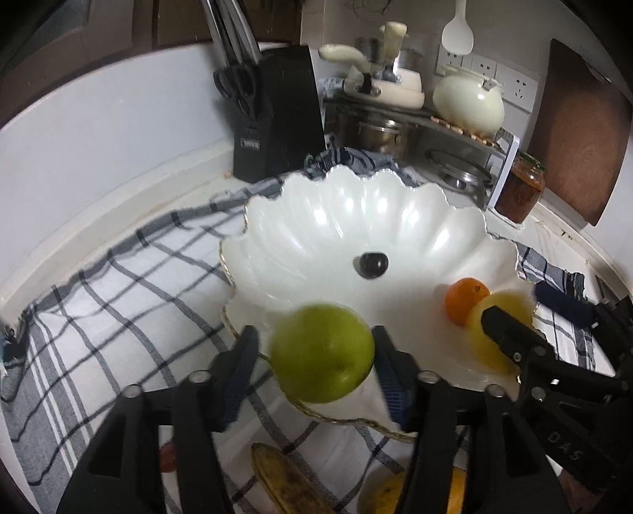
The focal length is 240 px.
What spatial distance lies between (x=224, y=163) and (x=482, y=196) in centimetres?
53.5

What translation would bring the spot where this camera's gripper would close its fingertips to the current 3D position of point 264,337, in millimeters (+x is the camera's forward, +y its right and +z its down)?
(14, -30, 8)

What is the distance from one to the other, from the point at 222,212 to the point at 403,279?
0.802 ft

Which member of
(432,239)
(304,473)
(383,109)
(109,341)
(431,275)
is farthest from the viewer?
(383,109)

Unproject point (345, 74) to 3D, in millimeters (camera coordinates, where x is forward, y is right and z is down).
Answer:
(429, 74, -452)

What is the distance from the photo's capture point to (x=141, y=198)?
0.29 meters

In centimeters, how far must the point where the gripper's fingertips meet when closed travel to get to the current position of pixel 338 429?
8.3

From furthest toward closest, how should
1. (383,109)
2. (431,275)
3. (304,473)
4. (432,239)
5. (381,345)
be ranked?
1. (383,109)
2. (432,239)
3. (431,275)
4. (304,473)
5. (381,345)

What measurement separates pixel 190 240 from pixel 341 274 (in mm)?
186

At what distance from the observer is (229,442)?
0.13 metres

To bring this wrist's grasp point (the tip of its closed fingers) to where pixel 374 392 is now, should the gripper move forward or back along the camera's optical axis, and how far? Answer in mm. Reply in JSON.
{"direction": "forward", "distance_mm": 24}

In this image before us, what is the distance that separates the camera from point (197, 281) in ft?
0.76

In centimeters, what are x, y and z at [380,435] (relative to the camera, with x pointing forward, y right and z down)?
(14.2, 4.9, 12.1)

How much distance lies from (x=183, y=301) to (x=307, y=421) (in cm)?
15.9

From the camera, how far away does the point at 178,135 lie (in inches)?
11.73

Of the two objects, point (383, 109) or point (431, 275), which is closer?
point (431, 275)

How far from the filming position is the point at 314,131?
377mm

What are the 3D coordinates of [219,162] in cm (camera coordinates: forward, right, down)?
(37.4, -16.4, -18.6)

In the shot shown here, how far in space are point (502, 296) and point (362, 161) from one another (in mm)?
363

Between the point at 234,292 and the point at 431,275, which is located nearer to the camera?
the point at 234,292

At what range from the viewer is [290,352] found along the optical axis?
0.08 m

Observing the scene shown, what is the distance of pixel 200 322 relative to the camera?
0.20 metres

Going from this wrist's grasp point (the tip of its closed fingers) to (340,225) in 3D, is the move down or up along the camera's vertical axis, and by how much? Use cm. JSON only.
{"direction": "up", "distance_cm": 8.4}

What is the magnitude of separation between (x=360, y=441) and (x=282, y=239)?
0.19 metres

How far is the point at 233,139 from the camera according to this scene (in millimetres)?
383

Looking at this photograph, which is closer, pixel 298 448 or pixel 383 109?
pixel 298 448

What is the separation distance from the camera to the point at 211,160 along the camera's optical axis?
1.177 feet
